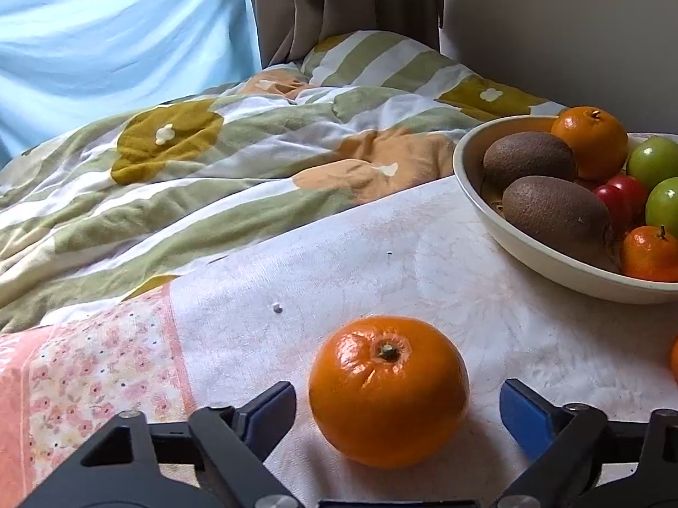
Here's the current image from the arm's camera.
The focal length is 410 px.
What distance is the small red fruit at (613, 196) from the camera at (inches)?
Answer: 8.3 in
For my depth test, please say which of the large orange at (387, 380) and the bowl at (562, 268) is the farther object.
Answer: the bowl
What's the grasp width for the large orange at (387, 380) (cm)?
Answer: 5.4 cm
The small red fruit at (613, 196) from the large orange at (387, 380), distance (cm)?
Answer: 17.6 cm
